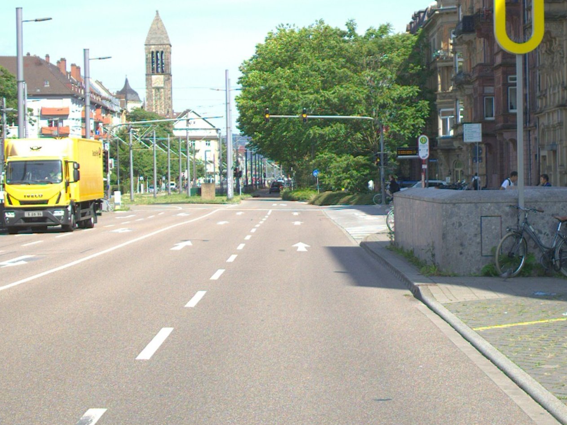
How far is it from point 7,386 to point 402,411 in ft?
9.89

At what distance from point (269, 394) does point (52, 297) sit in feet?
31.6

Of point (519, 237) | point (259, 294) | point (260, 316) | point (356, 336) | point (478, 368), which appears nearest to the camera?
point (478, 368)

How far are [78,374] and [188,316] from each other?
531 centimetres

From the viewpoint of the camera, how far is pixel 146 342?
48.1ft

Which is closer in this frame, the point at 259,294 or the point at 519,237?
the point at 259,294

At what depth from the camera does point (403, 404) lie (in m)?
10.6

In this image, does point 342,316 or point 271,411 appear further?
point 342,316

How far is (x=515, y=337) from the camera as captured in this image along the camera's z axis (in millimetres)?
14841

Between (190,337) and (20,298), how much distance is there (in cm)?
545

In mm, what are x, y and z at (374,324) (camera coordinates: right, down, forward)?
(972, 1197, 16526)

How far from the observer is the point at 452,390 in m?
11.4

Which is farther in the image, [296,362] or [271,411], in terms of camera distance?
[296,362]

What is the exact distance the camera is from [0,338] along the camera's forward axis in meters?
14.9

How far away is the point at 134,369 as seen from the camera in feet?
41.2

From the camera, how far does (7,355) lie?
13.5m

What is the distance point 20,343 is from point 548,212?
1153cm

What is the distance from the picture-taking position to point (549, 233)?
78.0 ft

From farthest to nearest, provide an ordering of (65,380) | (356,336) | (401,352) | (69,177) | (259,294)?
(69,177), (259,294), (356,336), (401,352), (65,380)

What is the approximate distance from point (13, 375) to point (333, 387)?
2.60m

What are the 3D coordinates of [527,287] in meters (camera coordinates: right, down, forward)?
(3.38, 1.03, 21.30)

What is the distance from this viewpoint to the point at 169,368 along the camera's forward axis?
12.6 metres

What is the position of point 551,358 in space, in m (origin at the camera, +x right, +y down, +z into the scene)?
(2.28, 1.24, 13.10)
